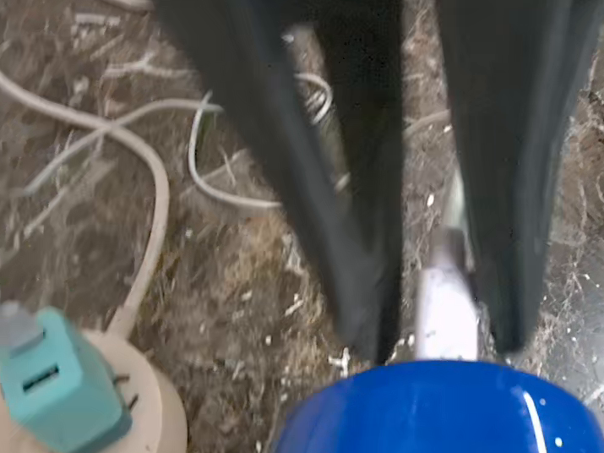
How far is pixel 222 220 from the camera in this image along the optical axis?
359 mm

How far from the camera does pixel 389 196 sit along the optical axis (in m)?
0.118

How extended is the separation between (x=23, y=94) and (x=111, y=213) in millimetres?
134

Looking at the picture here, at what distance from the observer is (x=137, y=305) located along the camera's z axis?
319 mm

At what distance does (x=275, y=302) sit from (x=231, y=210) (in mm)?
68

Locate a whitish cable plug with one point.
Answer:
(444, 299)

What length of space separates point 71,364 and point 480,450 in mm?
197

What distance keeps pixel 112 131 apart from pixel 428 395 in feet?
1.215

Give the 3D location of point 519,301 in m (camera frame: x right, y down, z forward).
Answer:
(0.035, 0.011, 0.085)

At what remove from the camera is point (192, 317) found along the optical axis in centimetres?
32.6

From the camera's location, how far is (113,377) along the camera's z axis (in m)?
0.282

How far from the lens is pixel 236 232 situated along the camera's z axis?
0.351m

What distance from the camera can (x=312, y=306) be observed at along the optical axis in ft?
1.029

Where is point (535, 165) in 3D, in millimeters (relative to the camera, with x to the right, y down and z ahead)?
(35, -9, 79)

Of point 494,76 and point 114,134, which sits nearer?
point 494,76

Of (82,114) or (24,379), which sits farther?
(82,114)

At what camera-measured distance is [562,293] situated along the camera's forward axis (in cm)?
28.2

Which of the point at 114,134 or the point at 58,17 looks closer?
the point at 114,134
